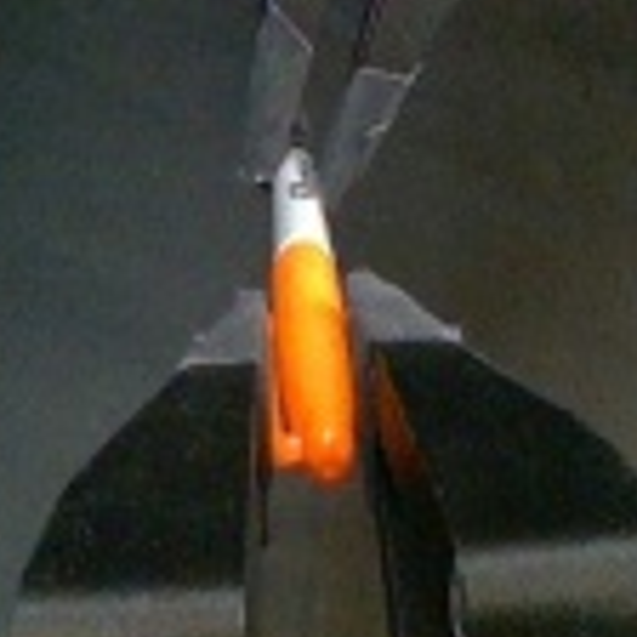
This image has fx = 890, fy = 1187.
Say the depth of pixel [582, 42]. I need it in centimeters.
54.1
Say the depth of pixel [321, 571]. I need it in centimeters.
34.8
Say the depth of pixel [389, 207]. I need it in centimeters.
44.1
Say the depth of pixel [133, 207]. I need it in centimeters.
40.4
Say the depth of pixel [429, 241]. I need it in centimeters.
43.6
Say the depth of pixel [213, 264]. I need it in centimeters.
39.9
